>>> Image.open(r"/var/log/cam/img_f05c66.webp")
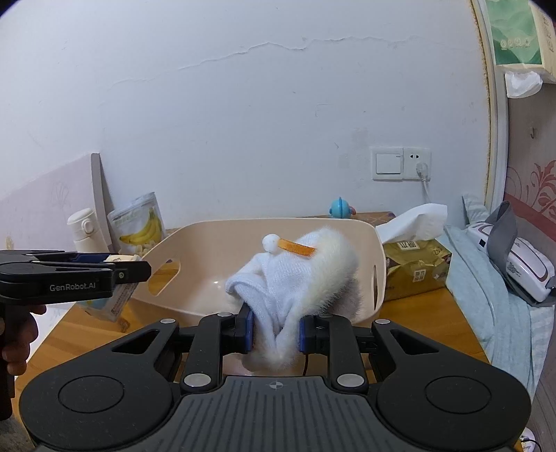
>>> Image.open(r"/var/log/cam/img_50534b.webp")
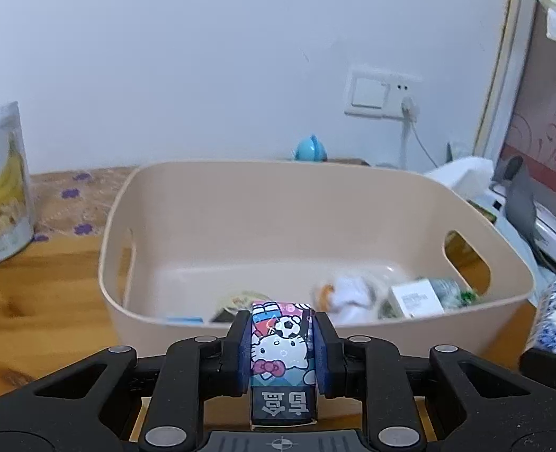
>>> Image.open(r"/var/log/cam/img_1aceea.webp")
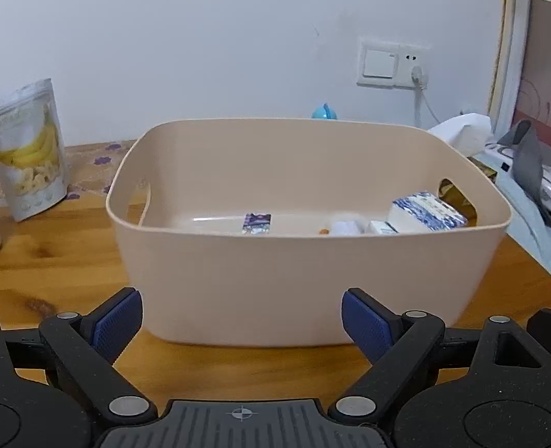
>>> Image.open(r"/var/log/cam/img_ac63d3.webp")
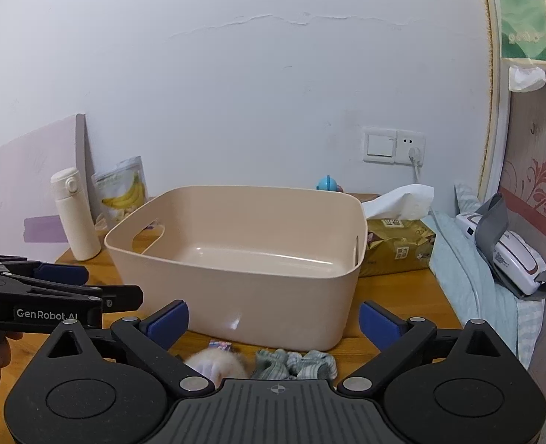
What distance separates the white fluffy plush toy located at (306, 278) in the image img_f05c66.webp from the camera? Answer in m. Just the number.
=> 0.117
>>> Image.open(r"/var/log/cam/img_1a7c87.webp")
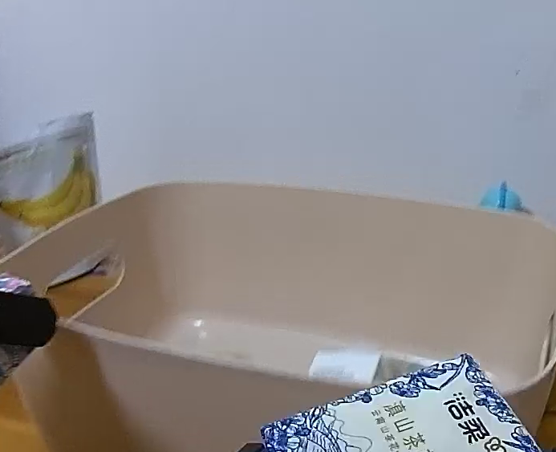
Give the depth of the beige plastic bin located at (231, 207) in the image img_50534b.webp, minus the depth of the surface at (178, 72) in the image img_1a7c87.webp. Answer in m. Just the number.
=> -0.344
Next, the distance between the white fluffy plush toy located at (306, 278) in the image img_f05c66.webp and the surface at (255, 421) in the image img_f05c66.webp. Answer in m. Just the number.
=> 0.078
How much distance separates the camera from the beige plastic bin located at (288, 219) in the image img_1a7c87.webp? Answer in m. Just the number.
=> 0.417
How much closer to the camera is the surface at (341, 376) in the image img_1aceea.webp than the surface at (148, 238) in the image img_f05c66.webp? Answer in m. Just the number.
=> 0.256
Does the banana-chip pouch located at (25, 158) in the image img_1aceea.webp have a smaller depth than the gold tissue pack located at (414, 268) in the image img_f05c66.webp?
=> no
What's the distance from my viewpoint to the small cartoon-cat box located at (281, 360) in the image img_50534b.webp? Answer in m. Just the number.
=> 0.118
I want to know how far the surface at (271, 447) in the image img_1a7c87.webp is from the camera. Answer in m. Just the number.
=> 0.130
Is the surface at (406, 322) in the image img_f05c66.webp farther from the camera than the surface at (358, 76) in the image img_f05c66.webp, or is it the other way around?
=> surface at (358, 76) in the image img_f05c66.webp
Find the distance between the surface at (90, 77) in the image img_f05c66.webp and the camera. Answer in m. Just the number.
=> 0.519
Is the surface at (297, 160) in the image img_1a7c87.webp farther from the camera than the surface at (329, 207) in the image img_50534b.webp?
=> yes
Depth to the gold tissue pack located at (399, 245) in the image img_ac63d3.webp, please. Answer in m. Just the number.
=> 0.370
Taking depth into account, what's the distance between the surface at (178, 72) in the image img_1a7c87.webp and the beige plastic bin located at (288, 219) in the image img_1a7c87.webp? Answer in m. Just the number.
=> 0.374
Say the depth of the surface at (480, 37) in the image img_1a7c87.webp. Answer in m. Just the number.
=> 0.610
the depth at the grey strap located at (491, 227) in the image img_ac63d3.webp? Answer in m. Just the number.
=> 0.439
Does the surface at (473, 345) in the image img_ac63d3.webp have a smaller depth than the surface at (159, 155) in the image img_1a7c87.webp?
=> yes
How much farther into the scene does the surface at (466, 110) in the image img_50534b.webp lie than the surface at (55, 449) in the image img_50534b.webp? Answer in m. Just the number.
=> 0.757
